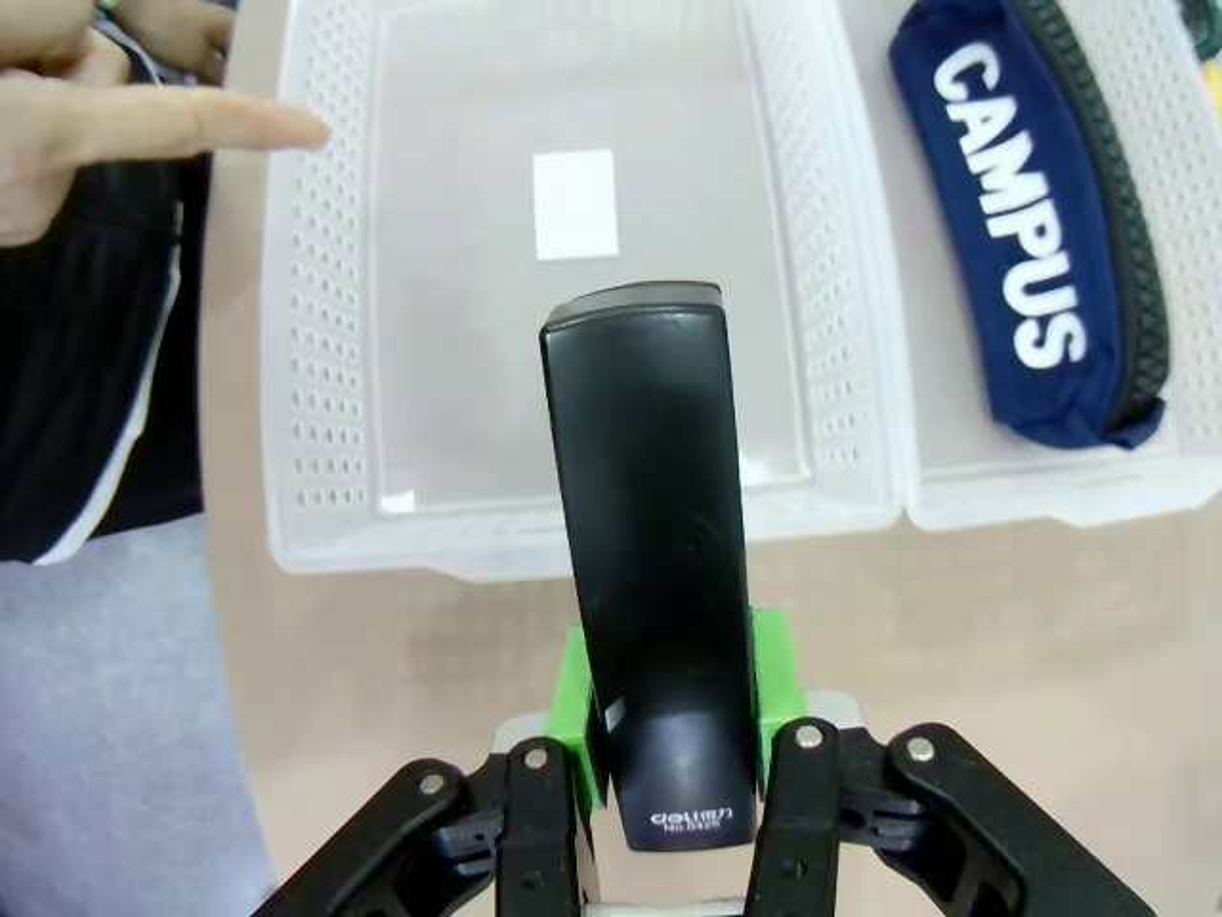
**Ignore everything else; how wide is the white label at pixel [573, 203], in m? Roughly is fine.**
About 0.04 meters across.

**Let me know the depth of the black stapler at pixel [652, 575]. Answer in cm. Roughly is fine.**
Estimated at 11 centimeters.

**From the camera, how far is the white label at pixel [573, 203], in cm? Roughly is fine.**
Maybe 29 centimeters.

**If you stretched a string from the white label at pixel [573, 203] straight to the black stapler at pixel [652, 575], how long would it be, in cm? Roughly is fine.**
The distance is about 23 centimeters.

